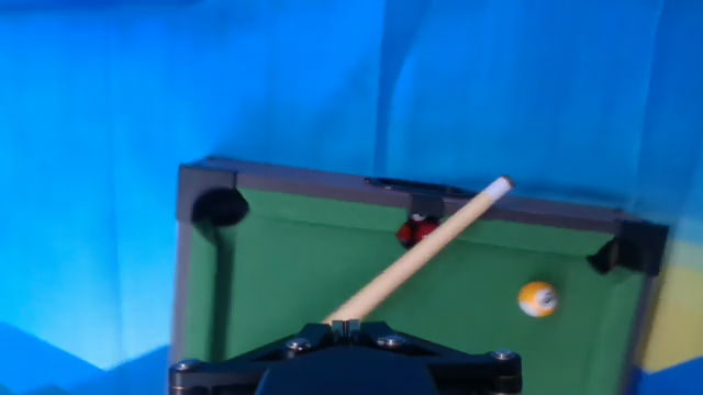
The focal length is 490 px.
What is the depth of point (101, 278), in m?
0.42
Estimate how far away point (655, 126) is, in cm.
41.6
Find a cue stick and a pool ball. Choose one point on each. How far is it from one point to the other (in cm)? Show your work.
Cue stick: pixel (393, 275), depth ≈ 34.5 cm
Pool ball: pixel (538, 294), depth ≈ 35.8 cm
Difference in the image plane ≈ 10.6 cm
Depth difference = 35.8 - 34.5 = 1.3 cm
Straight-line distance = √(difference in the image plane² + depth difference²) = √(10.6² + 1.3²) = 10.7 cm
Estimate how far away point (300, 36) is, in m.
0.39
